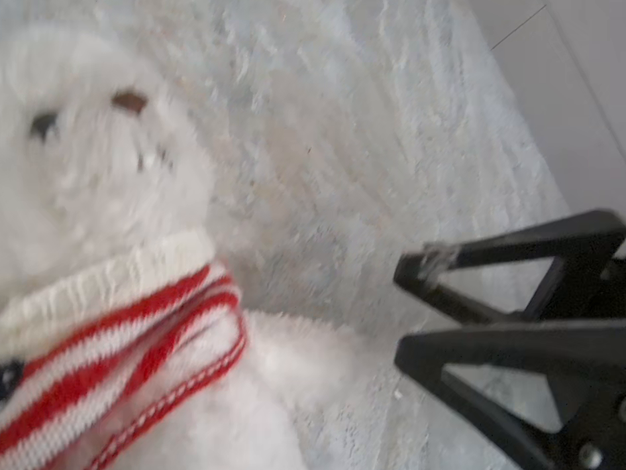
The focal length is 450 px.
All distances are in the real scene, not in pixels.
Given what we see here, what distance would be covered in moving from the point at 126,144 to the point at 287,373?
0.372 ft

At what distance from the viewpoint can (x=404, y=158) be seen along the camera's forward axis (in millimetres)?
456

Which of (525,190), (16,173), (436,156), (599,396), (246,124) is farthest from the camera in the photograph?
(525,190)

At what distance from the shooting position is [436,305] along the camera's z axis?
0.226 m

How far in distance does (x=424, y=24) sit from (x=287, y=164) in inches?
12.23

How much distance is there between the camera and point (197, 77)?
327 millimetres

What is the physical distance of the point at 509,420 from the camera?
0.179 metres

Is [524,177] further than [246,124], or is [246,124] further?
[524,177]

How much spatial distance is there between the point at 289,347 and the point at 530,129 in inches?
23.58

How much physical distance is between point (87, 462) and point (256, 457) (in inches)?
2.30

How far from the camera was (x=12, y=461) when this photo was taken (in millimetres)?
102

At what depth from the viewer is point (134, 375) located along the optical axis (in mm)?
127

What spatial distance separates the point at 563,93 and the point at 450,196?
290 millimetres

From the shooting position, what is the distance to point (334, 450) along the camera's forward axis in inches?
10.91

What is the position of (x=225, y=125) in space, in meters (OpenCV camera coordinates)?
(-0.064, -0.071, 0.326)

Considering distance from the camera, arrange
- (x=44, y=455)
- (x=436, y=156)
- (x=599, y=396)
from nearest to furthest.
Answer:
(x=44, y=455), (x=599, y=396), (x=436, y=156)

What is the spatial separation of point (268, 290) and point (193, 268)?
142mm

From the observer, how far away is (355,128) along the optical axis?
425mm

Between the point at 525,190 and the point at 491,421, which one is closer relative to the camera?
the point at 491,421

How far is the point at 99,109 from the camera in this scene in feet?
0.468

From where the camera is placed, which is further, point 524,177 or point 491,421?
point 524,177

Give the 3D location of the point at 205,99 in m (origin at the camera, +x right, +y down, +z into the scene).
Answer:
(-0.078, -0.089, 0.323)

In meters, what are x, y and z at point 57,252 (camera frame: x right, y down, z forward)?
(-0.083, 0.004, 0.132)
